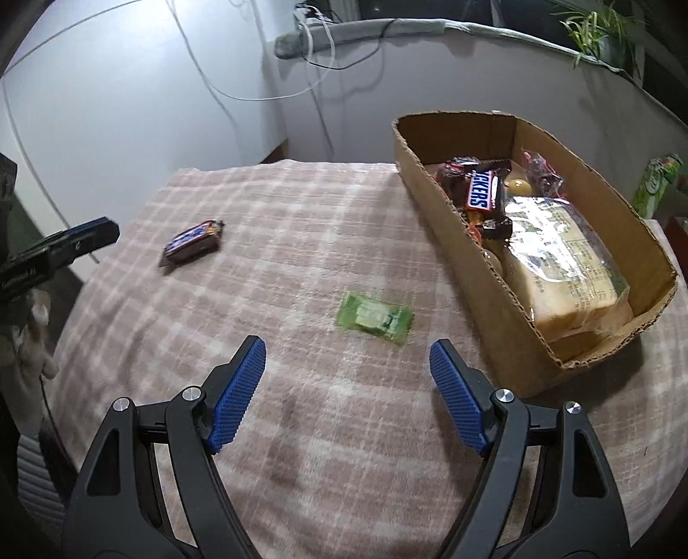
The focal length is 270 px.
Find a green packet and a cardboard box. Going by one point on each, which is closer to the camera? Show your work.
Green packet: at (388, 321), depth ≈ 16.3 cm
Cardboard box: at (529, 365), depth ≈ 8.9 cm
Depths: 8.9 < 16.3
Closer to the camera: cardboard box
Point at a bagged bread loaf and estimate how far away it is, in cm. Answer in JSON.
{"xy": [560, 268], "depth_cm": 12.1}
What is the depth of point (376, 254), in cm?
20.3
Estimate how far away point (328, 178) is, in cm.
28.3
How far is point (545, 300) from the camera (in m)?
0.113
